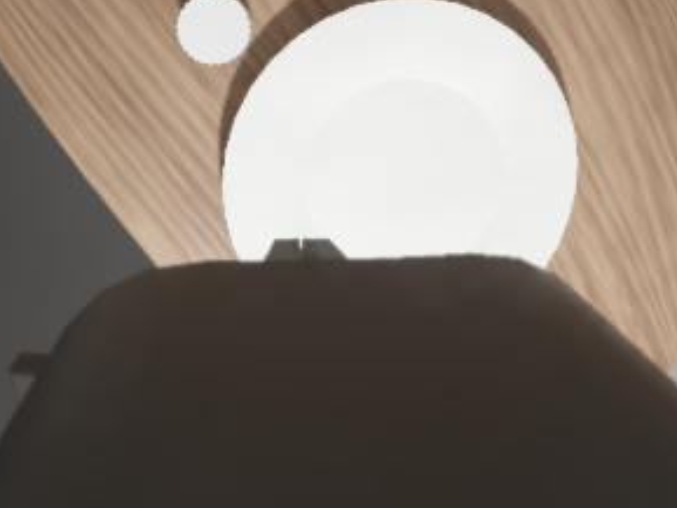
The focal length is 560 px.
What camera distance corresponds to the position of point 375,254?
0.377m

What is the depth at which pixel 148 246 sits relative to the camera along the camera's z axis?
1.194 feet

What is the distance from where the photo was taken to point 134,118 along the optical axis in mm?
329

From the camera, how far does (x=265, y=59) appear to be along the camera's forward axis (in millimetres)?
324

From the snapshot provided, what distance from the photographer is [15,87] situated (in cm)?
95.4

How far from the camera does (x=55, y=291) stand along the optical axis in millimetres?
774

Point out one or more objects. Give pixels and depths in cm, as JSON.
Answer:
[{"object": "plate", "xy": [404, 139], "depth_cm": 34.8}, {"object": "cap", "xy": [214, 29], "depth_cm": 28.8}]

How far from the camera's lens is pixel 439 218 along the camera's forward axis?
37.2cm
